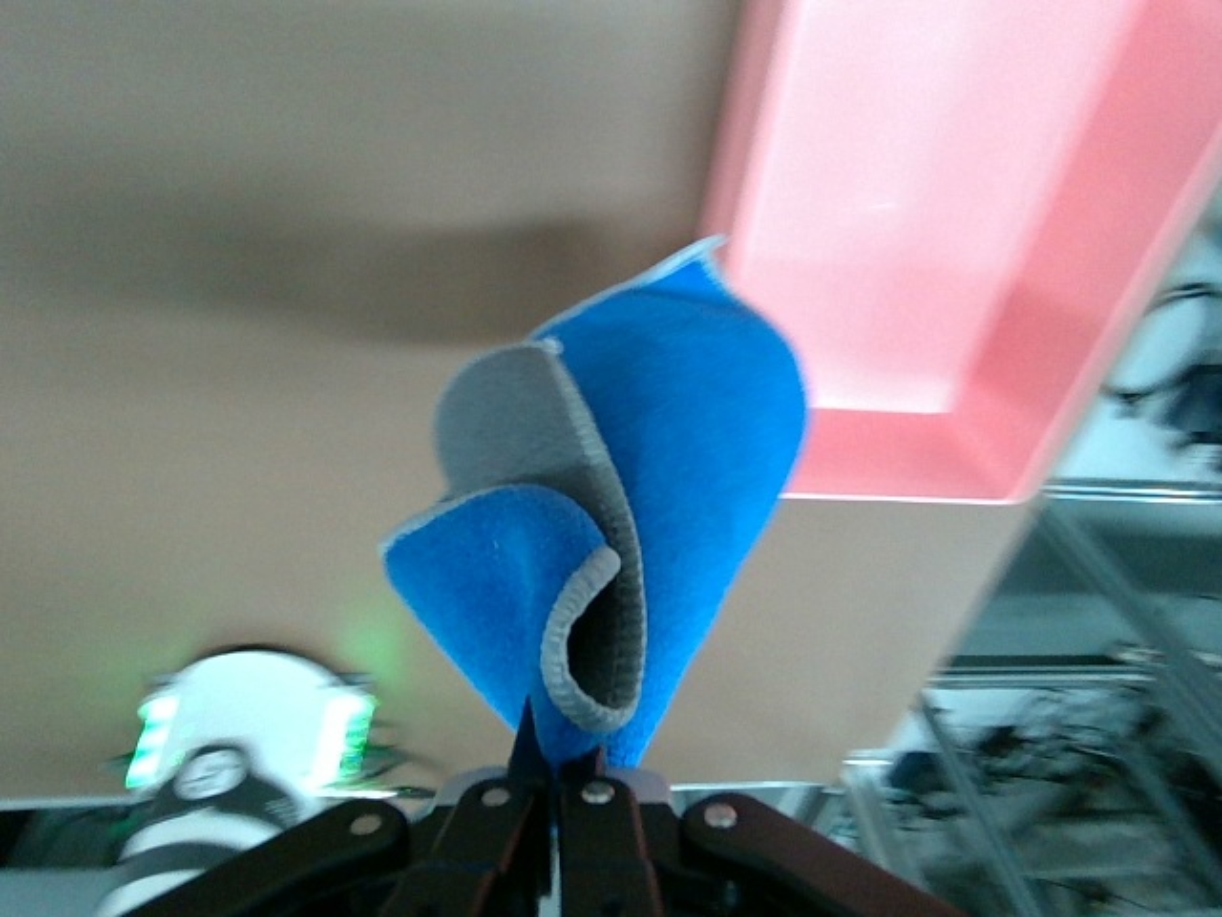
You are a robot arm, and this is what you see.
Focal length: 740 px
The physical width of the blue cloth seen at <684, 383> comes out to 0.093 metres.
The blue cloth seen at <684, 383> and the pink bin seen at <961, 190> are 0.362 metres apart.
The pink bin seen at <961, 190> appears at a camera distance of 0.474 metres.
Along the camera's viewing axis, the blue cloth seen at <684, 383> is 0.217 metres out.
